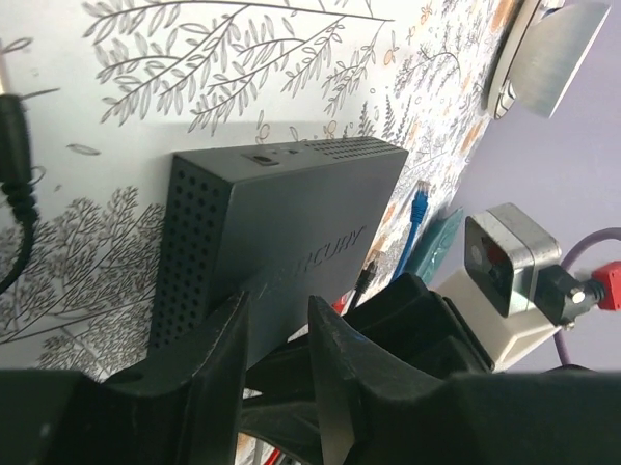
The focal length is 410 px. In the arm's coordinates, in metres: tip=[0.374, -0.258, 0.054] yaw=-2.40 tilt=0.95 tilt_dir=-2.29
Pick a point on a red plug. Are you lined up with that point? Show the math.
Red plug: at (608, 274)
Spot straight below the gripper: (251, 287)
Gap right in the image ≈ 0.095 m
Gap up in the image ≈ -0.006 m (measured in the arm's xy plane; from this camera angle, the point appears above the landing spot)
Image right, in the arm's axes = (cos(yaw), sin(yaw)) = (cos(-2.40), sin(-2.40)) = (-0.737, -0.675)
Image up, in the arm's axes = (-sin(yaw), cos(yaw)) = (0.675, -0.737)
Move = gap right · image right + gap up · image up = 0.095 · (-0.737, -0.675) + (-0.006) · (0.675, -0.737) = (-0.074, -0.060) m
Target = tip + move = (0.374, -0.258) + (-0.074, -0.060) = (0.300, -0.318) m
Distance to move = √((-0.074)² + (-0.060)²) = 0.095 m
Lined up (within 0.02 m)? 0.095 ≥ 0.02, so no
